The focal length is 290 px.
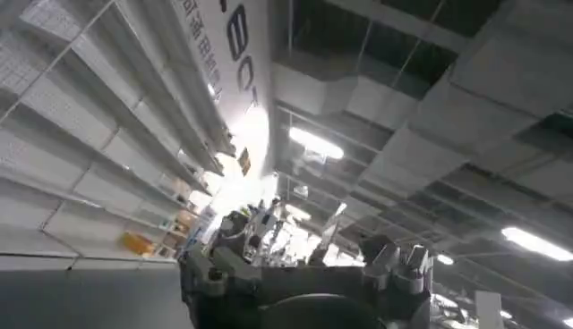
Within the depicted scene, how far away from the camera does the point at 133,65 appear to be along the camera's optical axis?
6.327ft

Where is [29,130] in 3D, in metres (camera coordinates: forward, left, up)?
(1.516, 1.366, 0.203)

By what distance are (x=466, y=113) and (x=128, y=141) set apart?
3.269m

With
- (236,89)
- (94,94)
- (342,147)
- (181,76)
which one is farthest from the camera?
(342,147)

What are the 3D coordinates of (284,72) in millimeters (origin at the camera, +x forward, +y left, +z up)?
(4566, 71, 1499)

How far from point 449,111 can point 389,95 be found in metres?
1.076

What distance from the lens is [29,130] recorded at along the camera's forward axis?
152.3 centimetres

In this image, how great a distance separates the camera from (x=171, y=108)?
2.327 meters

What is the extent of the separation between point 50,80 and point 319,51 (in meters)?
3.576

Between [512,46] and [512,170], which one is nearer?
[512,46]

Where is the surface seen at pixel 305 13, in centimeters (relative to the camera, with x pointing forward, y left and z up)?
(412.8, -24.1, 220.2)

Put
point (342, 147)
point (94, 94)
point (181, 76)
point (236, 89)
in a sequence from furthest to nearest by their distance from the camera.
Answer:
point (342, 147)
point (236, 89)
point (181, 76)
point (94, 94)

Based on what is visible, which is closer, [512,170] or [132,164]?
[132,164]

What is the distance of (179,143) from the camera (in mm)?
3001

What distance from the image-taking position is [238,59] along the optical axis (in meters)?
3.428

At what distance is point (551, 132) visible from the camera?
11.245 feet

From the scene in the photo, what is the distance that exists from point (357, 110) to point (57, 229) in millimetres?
4163

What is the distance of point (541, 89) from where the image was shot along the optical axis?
2.397 m

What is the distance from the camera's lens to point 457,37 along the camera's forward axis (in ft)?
9.469

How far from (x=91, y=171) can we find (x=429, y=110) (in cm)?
335.2

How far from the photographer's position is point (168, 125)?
268.6 centimetres

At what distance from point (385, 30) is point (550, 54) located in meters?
1.856

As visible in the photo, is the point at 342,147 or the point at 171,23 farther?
the point at 342,147
